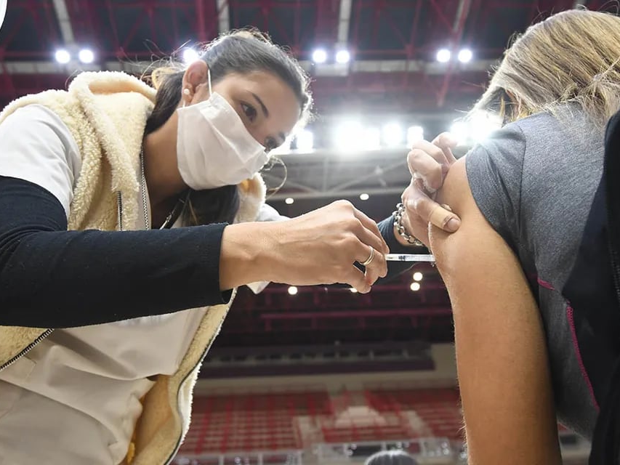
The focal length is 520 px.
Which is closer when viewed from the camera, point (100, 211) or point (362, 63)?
point (100, 211)

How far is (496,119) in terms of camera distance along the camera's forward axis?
3.51ft

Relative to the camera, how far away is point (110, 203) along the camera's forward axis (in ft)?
3.29

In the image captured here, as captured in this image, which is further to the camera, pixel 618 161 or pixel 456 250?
pixel 456 250

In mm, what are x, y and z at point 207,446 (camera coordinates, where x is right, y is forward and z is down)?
(-1327, 6642, 2770)

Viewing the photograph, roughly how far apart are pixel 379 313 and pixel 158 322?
7.80 metres

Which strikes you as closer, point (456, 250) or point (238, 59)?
point (456, 250)

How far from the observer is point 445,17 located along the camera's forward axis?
16.5ft

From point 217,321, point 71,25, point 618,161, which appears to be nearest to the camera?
point 618,161

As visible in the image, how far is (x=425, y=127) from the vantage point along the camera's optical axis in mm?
5627

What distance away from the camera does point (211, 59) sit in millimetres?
1352

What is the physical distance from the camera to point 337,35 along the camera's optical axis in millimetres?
5312

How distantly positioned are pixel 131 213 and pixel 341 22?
15.3ft

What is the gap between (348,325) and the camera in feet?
29.7

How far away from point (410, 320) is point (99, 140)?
8.91m

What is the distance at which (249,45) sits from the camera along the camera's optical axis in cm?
133

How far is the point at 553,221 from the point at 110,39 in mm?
5547

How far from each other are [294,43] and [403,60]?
1234mm

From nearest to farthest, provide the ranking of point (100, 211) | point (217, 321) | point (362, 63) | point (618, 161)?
point (618, 161) < point (100, 211) < point (217, 321) < point (362, 63)

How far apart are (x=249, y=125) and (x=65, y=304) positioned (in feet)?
2.53

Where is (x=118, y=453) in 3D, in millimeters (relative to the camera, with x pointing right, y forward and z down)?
(-415, 1104, 477)

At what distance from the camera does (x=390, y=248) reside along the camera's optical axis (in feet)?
4.53

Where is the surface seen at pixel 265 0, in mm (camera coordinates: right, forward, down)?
(-428, 4962, -2236)
